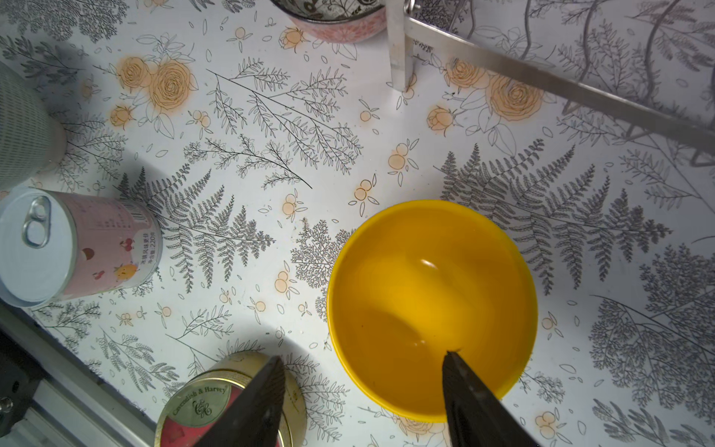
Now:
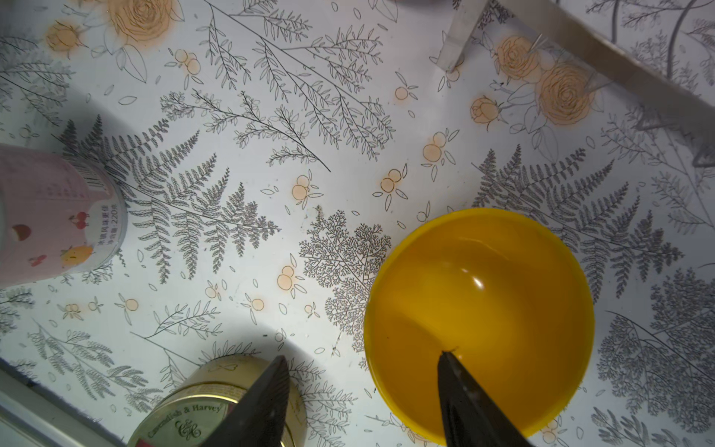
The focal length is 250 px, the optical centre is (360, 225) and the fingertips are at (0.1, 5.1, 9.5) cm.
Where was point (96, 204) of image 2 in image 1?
[139, 232]
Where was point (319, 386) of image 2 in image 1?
[315, 378]
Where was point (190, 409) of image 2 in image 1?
[203, 391]
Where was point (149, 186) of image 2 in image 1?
[177, 215]
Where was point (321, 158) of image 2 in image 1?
[304, 178]
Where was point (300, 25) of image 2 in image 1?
[281, 77]
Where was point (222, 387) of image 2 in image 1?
[230, 373]
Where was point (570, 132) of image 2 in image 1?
[525, 125]
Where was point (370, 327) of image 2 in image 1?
[339, 320]
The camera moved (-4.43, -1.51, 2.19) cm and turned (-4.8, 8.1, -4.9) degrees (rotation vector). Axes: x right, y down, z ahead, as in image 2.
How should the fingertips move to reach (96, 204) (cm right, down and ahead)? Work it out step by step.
Same point in image 1: (139, 232)
Lens distortion: small
With the camera's turn undone = (139, 232) rotated by (4.8, -8.1, 4.9) degrees = (66, 187)
Disparity in x = 66 - 96 = -30 px
Pixels from centre = 66 - 360 = -294 px
Depth = (focal length * move right - pixels from centre * move ahead) / disparity = (250 * (-4.43) - (-294) * 2.19) / (-30) = (-1107.5 - (-643.86)) / (-30) = -463.64 / (-30) = 15.5 cm
Right of the camera = (x - centre x) * depth / focal length = (96 - 360) * 15.5 / 250 = -16.4 cm
Down from the camera = (y - centre y) * depth / focal length = (204 - 225) * 15.5 / 250 = -1.3 cm
From the fingertips = (right, down, depth) - fingertips = (-16.4, -1.3, 15.5) - (0.1, 5.1, 9.5) = (-16.5, -6.4, 6.0) cm
If I closed now, would that point be between the fingertips? no
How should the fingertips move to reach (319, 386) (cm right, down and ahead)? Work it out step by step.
Same point in image 1: (315, 378)
Lens distortion: small
With the camera's turn undone = (315, 378) rotated by (4.8, -8.1, 4.9) degrees = (268, 350)
Disparity in x = 268 - 319 = -51 px
Pixels from centre = 268 - 360 = -92 px
Depth = (focal length * move right - pixels from centre * move ahead) / disparity = (250 * (-4.43) - (-92) * 2.19) / (-51) = (-1107.5 - (-201.48)) / (-51) = -906.02 / (-51) = 17.8 cm
Right of the camera: about -3.0 cm
Down from the camera: about 10.7 cm
From the fingertips = (right, down, depth) - fingertips = (-3.0, 10.7, 17.8) - (0.1, 5.1, 9.5) = (-3.1, 5.6, 8.3) cm
If I closed now, would that point be between the fingertips? no
